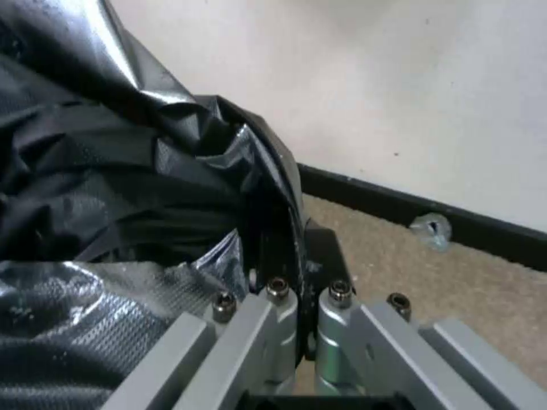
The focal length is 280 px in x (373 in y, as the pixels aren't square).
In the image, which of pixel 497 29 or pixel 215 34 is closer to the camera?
pixel 497 29

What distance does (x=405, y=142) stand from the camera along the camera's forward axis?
1.424 ft

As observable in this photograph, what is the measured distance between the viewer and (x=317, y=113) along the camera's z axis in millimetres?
471

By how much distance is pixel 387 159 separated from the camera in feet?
1.523

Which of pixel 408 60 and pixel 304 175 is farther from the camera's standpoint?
pixel 304 175

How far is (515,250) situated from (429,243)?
122mm

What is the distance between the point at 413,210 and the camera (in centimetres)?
48.1

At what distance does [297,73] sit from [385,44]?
13.4cm

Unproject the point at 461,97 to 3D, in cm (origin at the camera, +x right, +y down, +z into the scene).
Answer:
(25.0, -10.8, 36.5)

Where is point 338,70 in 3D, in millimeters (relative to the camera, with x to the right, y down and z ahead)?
(96, -152, 412)

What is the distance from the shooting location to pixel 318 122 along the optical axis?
0.481 metres

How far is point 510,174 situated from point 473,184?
0.045 meters

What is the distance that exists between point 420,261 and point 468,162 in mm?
139

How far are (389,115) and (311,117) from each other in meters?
0.126

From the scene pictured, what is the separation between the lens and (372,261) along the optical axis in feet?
1.581

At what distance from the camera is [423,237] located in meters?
0.483

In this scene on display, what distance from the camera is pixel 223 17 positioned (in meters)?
0.436

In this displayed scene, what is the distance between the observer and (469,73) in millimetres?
346

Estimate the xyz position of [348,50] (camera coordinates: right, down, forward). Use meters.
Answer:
(0.105, -0.165, 0.389)

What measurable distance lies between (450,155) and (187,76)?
1.552 feet

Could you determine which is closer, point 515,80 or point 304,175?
point 515,80
